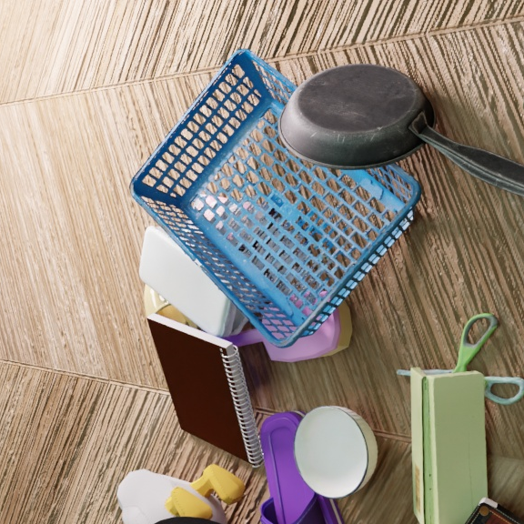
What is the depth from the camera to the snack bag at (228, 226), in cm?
121.6
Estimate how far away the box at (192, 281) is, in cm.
117.0
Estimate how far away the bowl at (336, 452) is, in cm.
107.6
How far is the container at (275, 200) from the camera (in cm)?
108.8
